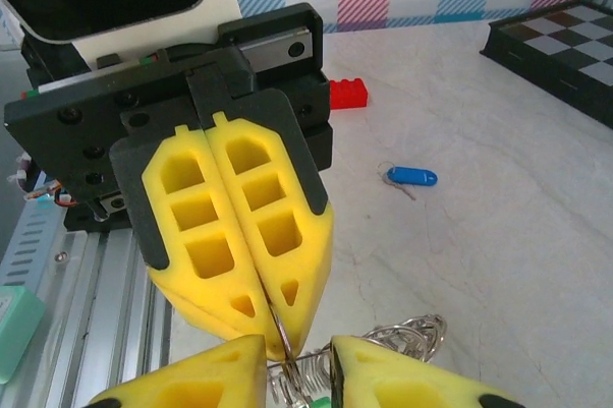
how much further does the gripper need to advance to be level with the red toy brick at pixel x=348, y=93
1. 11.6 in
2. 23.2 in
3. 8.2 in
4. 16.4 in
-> 4
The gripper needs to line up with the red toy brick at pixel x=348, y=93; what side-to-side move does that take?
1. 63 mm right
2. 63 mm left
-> 1
